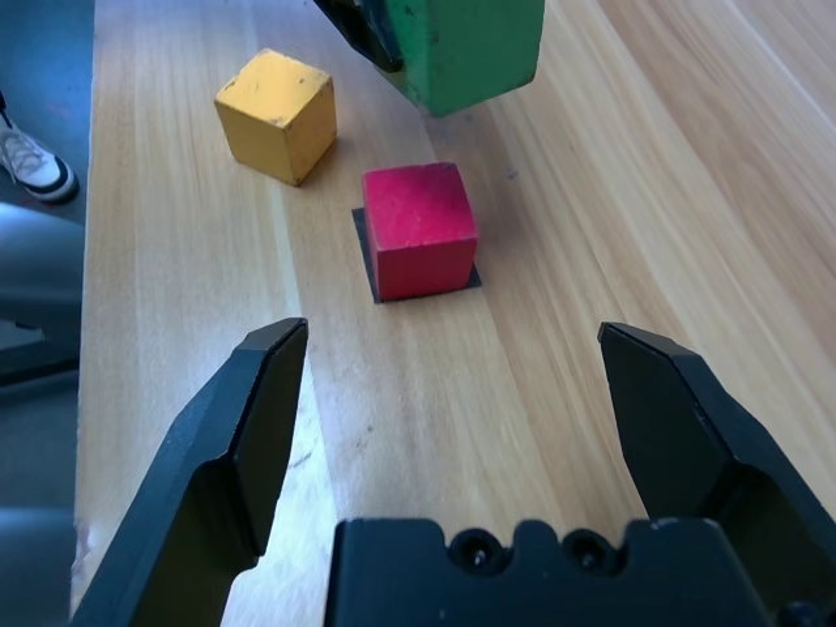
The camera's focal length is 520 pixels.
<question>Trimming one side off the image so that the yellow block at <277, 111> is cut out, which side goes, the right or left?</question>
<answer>Left.</answer>
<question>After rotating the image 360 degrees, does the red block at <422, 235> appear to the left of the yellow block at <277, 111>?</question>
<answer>No.</answer>
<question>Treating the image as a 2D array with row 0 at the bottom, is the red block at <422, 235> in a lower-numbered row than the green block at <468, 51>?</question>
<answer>Yes.</answer>
